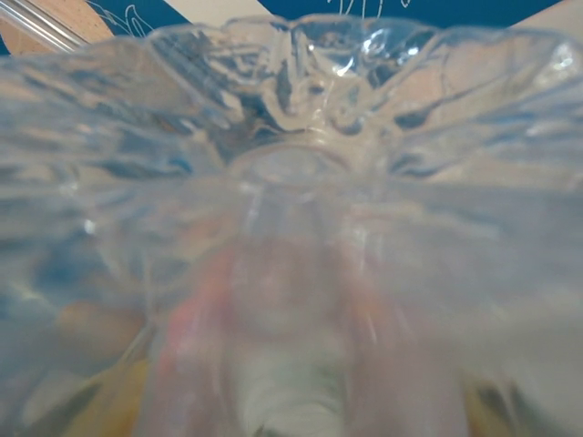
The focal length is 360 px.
- What distance separates the surface at (86,30) from the camera?
- 64.3 centimetres.
- How far apart, point to point, are the surface at (568,16) and the surface at (92,40)?
- 72.7 centimetres.
- Could you figure out which of the surface at (57,44) and the surface at (568,16) is farther away?
- The surface at (57,44).
